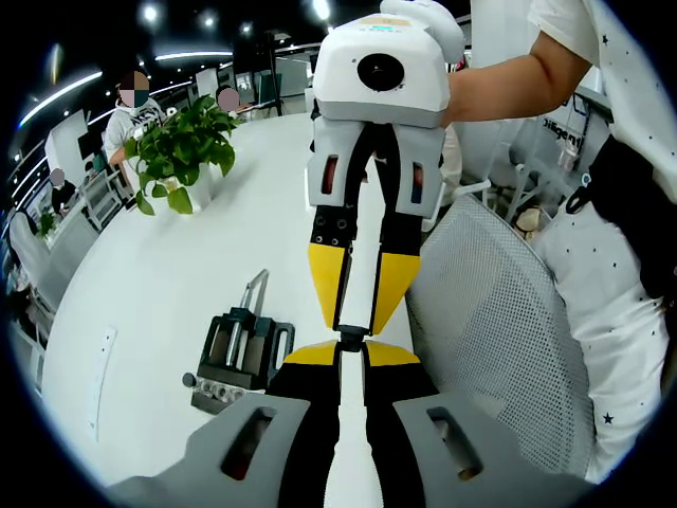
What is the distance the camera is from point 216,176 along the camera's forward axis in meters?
0.70

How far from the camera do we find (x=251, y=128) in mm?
1258

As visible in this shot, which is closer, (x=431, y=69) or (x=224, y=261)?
(x=431, y=69)

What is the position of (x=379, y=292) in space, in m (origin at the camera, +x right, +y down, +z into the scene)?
(0.017, 0.024, 0.116)

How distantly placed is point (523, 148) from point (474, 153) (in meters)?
0.89

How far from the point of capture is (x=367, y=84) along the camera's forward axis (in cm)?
8.9

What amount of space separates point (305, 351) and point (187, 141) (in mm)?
570

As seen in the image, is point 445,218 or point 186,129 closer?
point 445,218

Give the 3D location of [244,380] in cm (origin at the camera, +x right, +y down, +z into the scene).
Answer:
(-11.2, 14.6, 19.7)

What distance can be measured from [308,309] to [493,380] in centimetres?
26.2

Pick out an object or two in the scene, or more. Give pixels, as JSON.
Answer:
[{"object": "grey mesh chair", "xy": [496, 349]}]

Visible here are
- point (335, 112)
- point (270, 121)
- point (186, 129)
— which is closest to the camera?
point (335, 112)

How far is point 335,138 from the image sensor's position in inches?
5.09

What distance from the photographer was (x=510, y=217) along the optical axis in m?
1.34

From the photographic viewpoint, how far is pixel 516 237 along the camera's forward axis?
0.608 feet

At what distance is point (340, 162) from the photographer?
0.13 metres

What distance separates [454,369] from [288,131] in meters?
1.21

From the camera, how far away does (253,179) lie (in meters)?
0.64
